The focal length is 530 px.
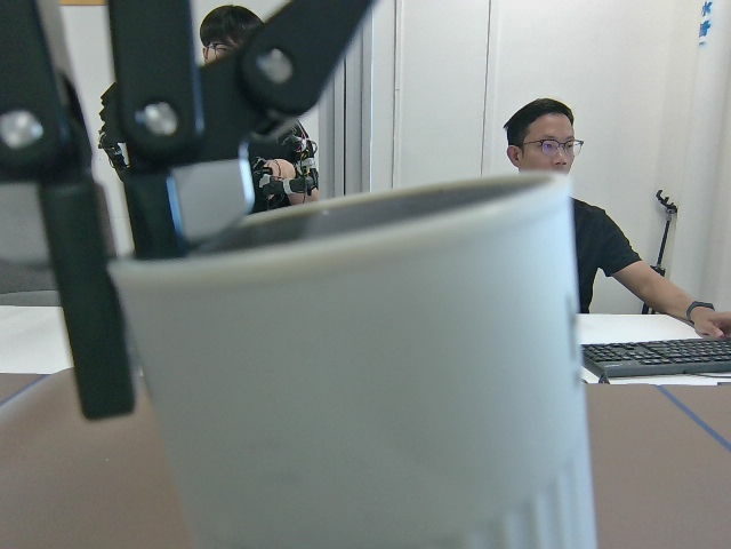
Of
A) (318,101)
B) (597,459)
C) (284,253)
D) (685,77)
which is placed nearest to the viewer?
(284,253)

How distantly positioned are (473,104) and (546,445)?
8.286 feet

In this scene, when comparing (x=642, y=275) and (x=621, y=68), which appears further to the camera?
(x=621, y=68)

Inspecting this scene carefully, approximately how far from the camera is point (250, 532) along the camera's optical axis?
99mm

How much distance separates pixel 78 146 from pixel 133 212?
0.01 metres

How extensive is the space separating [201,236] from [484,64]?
2.56m

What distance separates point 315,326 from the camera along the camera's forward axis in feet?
0.28

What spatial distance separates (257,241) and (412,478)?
104 mm

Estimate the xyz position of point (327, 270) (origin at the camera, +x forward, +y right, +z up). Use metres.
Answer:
(0.083, -0.006, 0.000)

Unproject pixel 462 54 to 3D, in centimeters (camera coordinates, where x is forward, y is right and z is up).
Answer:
(240.4, 43.3, 99.3)

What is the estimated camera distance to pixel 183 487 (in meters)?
0.11

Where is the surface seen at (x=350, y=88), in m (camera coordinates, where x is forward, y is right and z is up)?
(0.593, -0.019, 0.206)

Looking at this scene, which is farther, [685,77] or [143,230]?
[685,77]

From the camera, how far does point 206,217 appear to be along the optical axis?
0.336 ft

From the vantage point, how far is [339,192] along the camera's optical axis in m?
0.61

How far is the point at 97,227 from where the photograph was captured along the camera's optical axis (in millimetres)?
96

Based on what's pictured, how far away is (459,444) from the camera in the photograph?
0.303 ft

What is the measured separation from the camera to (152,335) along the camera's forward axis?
0.306 ft

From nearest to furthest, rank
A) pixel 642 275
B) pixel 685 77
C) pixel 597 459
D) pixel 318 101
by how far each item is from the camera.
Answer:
1. pixel 318 101
2. pixel 597 459
3. pixel 642 275
4. pixel 685 77

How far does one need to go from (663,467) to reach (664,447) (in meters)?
0.04

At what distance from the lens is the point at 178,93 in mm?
93

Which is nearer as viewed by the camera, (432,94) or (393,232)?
(393,232)

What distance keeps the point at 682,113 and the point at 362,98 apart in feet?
7.73
